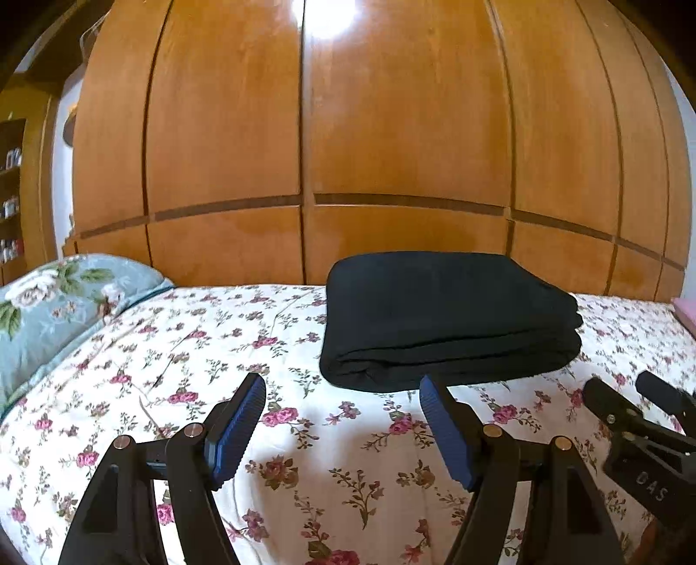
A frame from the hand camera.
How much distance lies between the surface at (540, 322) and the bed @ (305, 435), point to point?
Around 9.4 inches.
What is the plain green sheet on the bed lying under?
The sheet is white with flowers, not plain green; it's under a folded black cloth.
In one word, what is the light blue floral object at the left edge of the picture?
Pillow
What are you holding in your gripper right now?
Nothing
